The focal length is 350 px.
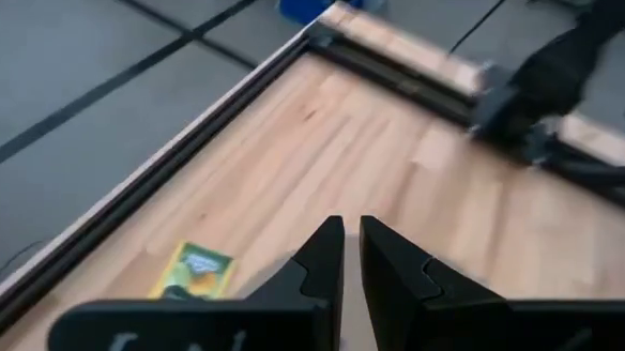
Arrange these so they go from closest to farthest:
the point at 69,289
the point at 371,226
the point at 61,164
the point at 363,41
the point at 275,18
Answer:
the point at 371,226 → the point at 69,289 → the point at 363,41 → the point at 61,164 → the point at 275,18

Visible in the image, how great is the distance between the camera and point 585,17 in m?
0.392

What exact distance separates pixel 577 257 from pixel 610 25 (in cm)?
29.0

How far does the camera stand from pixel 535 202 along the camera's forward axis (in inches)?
19.51

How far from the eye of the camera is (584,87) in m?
0.432

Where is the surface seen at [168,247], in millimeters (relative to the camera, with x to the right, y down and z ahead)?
(-154, 78, 376)

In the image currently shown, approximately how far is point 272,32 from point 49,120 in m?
1.208

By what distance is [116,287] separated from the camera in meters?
0.345

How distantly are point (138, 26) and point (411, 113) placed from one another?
1856mm

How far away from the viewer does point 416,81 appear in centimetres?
58.9

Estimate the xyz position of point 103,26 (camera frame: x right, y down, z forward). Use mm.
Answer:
(-1101, -787, 1830)

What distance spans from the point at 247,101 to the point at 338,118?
138 mm

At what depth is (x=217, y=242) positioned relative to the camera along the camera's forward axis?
1.273 feet

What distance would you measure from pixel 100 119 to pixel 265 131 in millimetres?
1306

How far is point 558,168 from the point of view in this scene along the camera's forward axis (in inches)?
20.68

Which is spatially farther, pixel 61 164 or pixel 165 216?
pixel 61 164

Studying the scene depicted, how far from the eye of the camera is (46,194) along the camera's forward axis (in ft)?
4.093

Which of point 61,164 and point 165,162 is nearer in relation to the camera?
point 165,162

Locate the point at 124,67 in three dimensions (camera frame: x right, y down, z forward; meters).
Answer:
(-0.906, -0.520, 1.679)

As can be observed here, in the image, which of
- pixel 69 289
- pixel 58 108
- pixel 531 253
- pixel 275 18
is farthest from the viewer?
pixel 275 18

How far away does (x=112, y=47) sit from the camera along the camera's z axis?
1.750 meters

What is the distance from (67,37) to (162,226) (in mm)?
1868

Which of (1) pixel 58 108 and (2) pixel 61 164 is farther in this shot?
(1) pixel 58 108
